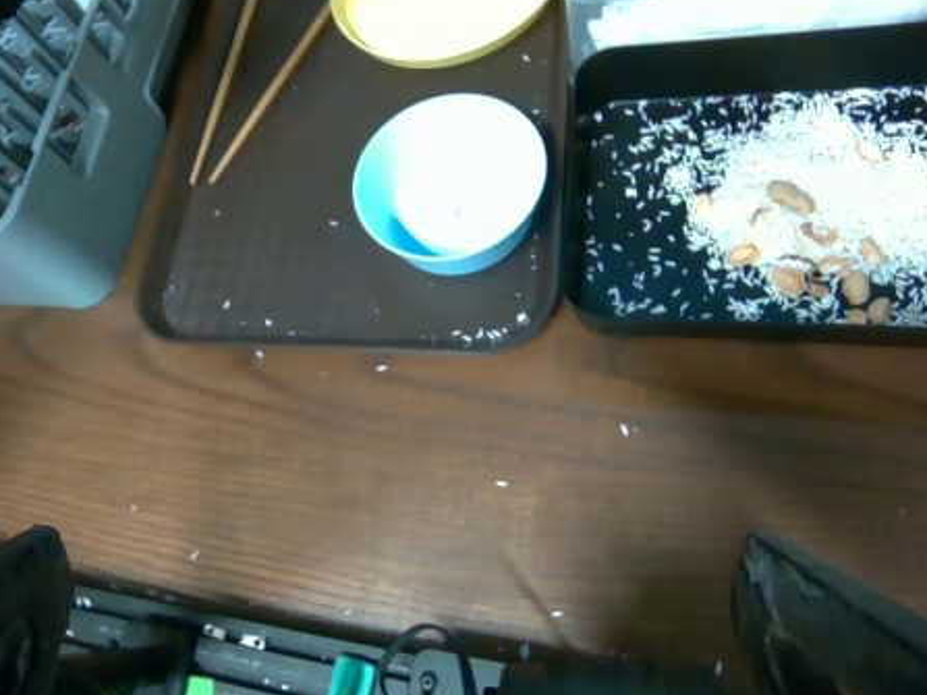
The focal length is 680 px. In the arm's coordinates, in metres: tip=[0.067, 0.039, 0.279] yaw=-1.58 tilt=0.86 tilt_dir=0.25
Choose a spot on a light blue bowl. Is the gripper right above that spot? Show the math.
Light blue bowl: at (451, 167)
Where the gripper would land: (553, 615)
Gap right in the image ≈ -0.044 m
Gap up in the image ≈ 0.279 m
Image right, in the arm's axes = (cos(yaw), sin(yaw)) = (cos(-1.58), sin(-1.58)) = (-0.009, -1.000)
Image up, in the arm's axes = (-sin(yaw), cos(yaw)) = (1.000, -0.009)
Move = gap right × image right + gap up × image up = -0.044 × (-0.009, -1.000) + 0.279 × (1.000, -0.009) = (0.279, 0.041) m
Goal = tip + move = (0.067, 0.039) + (0.279, 0.041) = (0.346, 0.080) m
Distance to move = √(0.279² + 0.041²) = 0.282 m
Lined up (within 0.02 m)? 0.282 ≥ 0.02, so no
